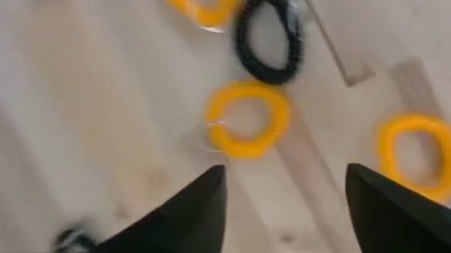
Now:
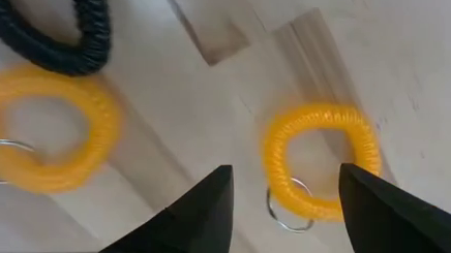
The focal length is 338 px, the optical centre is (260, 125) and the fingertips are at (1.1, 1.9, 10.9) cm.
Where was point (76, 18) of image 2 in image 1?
[285, 52]
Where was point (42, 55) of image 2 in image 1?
[259, 72]
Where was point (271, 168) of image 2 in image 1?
[382, 158]
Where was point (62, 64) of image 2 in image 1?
[270, 78]
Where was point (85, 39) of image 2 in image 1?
[287, 64]
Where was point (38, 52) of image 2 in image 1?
[258, 70]
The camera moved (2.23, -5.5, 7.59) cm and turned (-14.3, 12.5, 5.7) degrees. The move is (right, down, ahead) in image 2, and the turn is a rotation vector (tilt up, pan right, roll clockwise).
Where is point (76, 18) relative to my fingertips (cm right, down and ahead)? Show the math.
In image 1: (285, 52)
Lens distortion: small
Corrected for the turn = (285, 52) rotated by (14.3, -12.5, -5.7) degrees = (197, -44)
Shift in x = 197 − 76 = 121 px
Pixels from centre = 197 − 260 = -63 px
Depth = (focal length × move right − pixels from centre × move ahead) / shift = (338 × 2.23 − (-63) × 7.59) / 121 = (753.74 − (-478.17)) / 121 = 1231.91 / 121 = 10.2 cm
Right of the camera = (x − centre x) × depth / focal length = (76 − 260) × 10.2 / 338 = -5.6 cm
Down from the camera = (y − centre y) × depth / focal length = (18 − 125) × 10.2 / 338 = -3.2 cm
From the fingertips = (right, down, depth) − fingertips = (-5.6, -3.2, 10.2) − (1.1, 1.9, 10.9) = (-6.7, -5.1, -0.7) cm
Between the fingers? no
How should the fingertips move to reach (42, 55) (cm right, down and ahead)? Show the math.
In image 1: (259, 72)
Lens distortion: small
Corrected for the turn = (259, 72) rotated by (14.3, -12.5, -5.7) degrees = (170, -19)
Shift in x = 170 − 42 = 128 px
Pixels from centre = 170 − 260 = -90 px
Depth = (focal length × move right − pixels from centre × move ahead) / shift = (338 × 2.23 − (-90) × 7.59) / 128 = (753.74 − (-683.1)) / 128 = 1436.84 / 128 = 11.2 cm
Right of the camera = (x − centre x) × depth / focal length = (42 − 260) × 11.2 / 338 = -7.2 cm
Down from the camera = (y − centre y) × depth / focal length = (55 − 125) × 11.2 / 338 = -2.3 cm
From the fingertips = (right, down, depth) − fingertips = (-7.2, -2.3, 11.2) − (1.1, 1.9, 10.9) = (-8.3, -4.2, 0.3) cm
Between the fingers? no
